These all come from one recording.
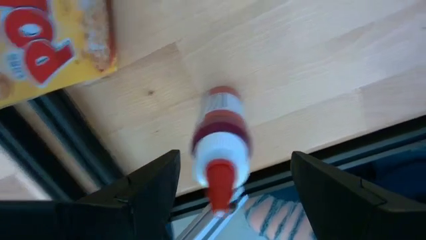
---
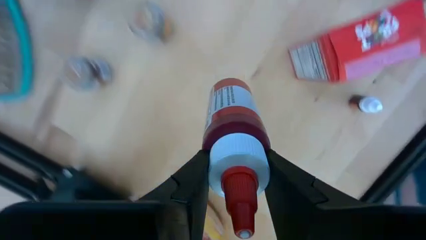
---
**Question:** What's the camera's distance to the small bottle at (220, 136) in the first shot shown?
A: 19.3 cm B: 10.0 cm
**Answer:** B

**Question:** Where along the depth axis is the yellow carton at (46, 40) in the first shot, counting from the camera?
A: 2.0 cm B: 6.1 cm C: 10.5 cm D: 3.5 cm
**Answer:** C

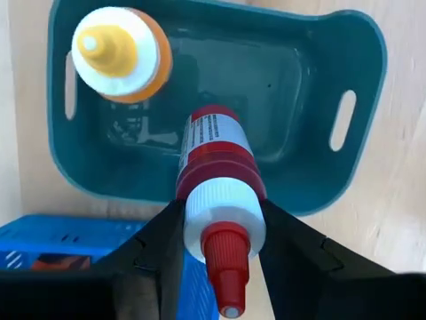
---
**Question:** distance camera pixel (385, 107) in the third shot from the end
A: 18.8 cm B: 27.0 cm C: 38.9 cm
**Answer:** A

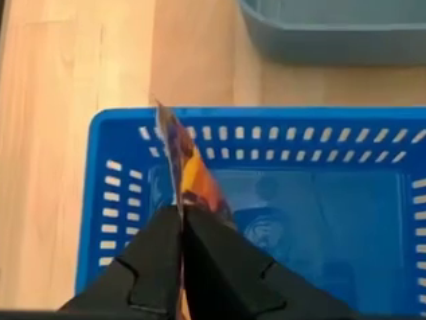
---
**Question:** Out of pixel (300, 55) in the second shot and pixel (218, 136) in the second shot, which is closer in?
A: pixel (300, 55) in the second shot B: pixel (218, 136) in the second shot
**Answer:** B

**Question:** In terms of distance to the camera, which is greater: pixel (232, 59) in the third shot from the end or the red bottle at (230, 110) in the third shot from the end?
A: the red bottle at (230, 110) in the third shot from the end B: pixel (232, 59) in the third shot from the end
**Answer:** B

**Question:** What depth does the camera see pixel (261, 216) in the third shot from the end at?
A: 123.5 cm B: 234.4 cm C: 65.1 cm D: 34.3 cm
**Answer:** D

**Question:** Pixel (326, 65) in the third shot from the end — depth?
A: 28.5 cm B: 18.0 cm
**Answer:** B

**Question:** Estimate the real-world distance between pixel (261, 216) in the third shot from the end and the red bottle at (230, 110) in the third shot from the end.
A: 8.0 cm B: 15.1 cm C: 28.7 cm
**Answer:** C

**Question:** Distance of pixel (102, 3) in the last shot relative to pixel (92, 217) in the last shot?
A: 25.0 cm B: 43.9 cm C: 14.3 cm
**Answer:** C

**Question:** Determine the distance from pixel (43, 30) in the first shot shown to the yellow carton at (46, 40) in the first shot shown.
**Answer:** 0.5 cm

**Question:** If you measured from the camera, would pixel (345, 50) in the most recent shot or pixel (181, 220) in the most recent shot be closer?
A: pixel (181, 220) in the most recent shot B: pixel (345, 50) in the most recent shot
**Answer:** A

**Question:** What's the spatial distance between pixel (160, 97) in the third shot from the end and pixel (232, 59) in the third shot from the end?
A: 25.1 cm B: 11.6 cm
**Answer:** B

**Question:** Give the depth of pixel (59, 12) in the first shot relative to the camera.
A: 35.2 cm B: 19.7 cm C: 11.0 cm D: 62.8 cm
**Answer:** C

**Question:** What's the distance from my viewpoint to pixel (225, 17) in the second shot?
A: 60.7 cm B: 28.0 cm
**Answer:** B

